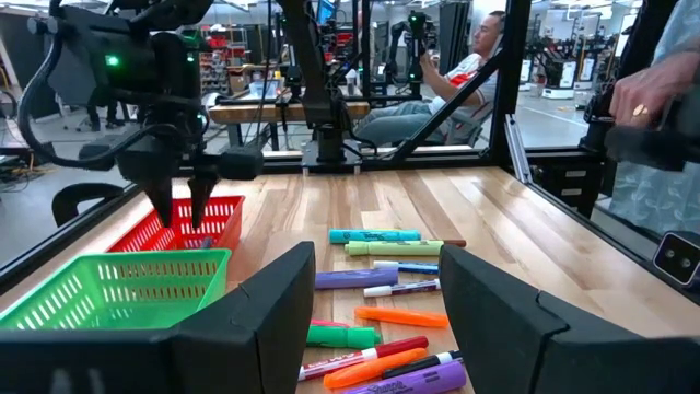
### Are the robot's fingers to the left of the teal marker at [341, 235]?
no

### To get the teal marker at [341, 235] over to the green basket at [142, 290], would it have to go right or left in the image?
left

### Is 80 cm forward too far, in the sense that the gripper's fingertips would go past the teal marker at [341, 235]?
yes

